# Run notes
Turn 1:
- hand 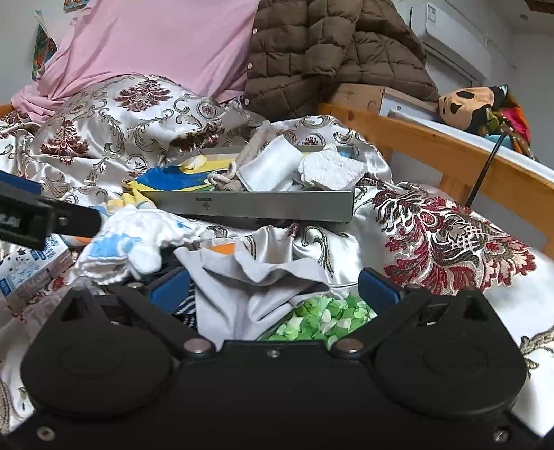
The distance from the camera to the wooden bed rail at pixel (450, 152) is 32 cm.
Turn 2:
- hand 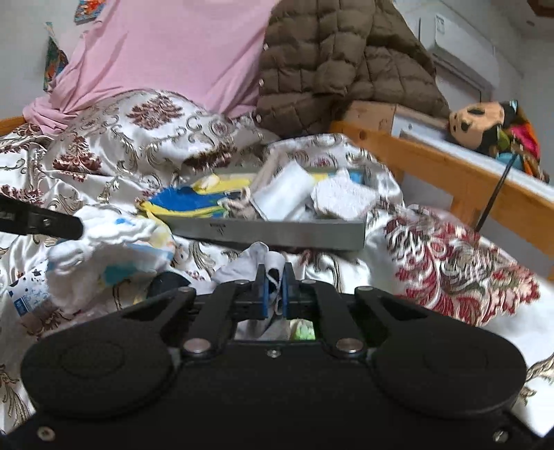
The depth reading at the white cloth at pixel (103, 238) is 15 cm.
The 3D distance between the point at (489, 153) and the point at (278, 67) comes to 69 cm.
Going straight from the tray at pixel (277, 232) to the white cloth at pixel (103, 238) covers 22 cm.
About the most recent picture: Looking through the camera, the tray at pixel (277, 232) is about 33 cm away.
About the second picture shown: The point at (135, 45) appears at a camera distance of 79 cm.
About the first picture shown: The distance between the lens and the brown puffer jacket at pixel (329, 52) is 58 cm.
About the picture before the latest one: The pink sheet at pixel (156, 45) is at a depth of 81 cm.
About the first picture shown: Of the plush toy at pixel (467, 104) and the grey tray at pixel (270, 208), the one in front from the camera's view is the grey tray.
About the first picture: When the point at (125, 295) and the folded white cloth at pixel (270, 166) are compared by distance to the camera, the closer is the point at (125, 295).
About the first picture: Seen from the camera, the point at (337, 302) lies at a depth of 19 cm.
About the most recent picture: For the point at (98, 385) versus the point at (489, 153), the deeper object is the point at (489, 153).
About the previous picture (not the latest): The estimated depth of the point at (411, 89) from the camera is 63 cm.
